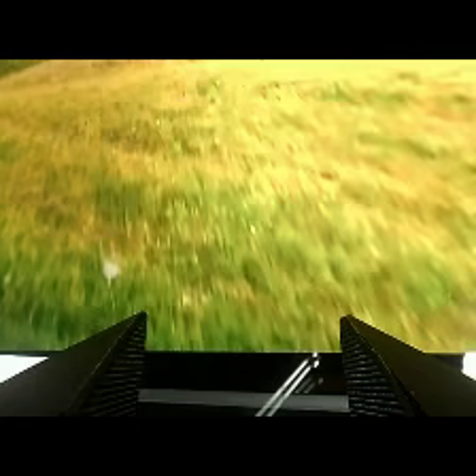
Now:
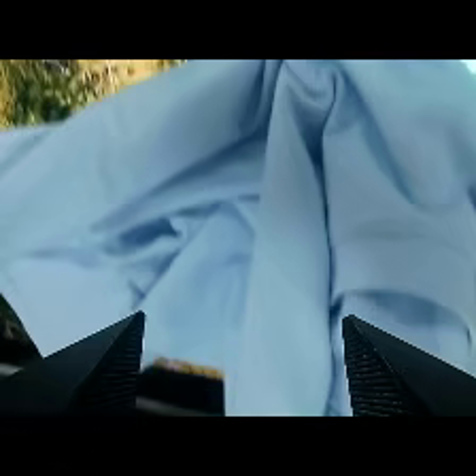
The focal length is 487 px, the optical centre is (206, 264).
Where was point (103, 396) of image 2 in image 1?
on the gripper
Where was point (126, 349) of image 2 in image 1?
on the gripper
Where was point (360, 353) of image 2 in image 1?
on the gripper
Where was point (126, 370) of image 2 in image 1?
on the gripper
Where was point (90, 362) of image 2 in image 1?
on the gripper
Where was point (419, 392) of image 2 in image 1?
on the gripper
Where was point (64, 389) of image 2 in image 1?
on the gripper
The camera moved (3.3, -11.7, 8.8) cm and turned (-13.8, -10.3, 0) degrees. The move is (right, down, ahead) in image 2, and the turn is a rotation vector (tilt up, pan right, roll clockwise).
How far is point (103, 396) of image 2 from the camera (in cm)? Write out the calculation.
Match in image 1: it moves with the camera, so can't triangulate
Estimated depth ≈ 14.3 cm
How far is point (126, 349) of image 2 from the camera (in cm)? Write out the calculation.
Match in image 1: it moves with the camera, so can't triangulate
Estimated depth ≈ 16.4 cm
